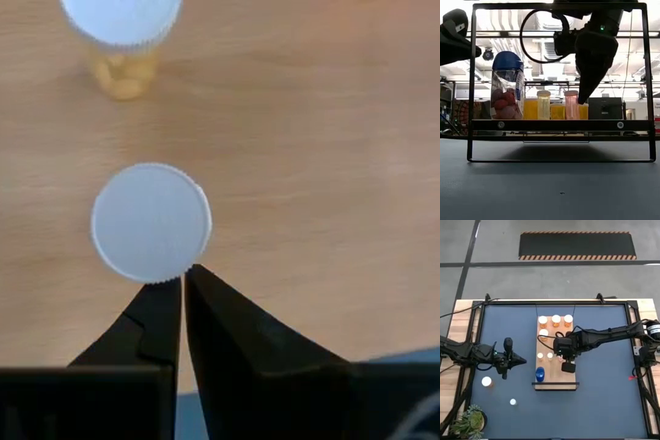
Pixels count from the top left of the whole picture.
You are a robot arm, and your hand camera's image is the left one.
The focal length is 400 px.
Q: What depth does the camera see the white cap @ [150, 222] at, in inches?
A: 3.3 inches
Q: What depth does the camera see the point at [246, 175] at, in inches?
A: 6.1 inches
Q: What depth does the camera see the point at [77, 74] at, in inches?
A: 5.4 inches
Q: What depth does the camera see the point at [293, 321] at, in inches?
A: 6.4 inches
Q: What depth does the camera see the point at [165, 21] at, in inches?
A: 3.3 inches
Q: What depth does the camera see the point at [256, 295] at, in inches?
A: 6.2 inches
